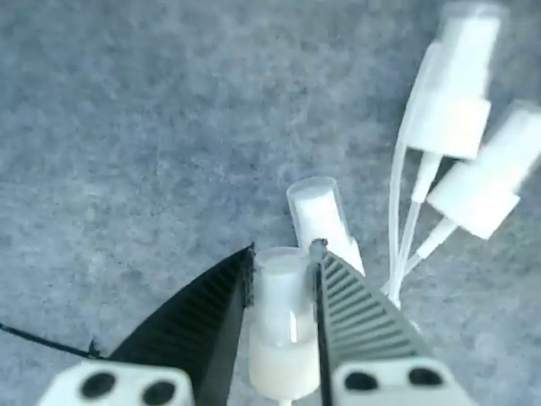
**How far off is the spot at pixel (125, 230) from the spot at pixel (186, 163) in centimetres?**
The actual distance between the spot at pixel (186, 163) and the spot at pixel (125, 230) is close to 3.9 cm.

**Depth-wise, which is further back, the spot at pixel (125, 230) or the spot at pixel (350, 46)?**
Between the spot at pixel (125, 230) and the spot at pixel (350, 46), the object deeper in the scene is the spot at pixel (125, 230).

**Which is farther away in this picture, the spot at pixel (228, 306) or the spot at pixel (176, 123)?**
Comparing the spot at pixel (228, 306) with the spot at pixel (176, 123), the object at greater depth is the spot at pixel (176, 123).

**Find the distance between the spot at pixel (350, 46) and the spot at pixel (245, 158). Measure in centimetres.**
The actual distance between the spot at pixel (350, 46) and the spot at pixel (245, 158) is close to 5.0 cm.

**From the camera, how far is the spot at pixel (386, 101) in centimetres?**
The camera is separated from the spot at pixel (386, 101) by 12.6 cm.

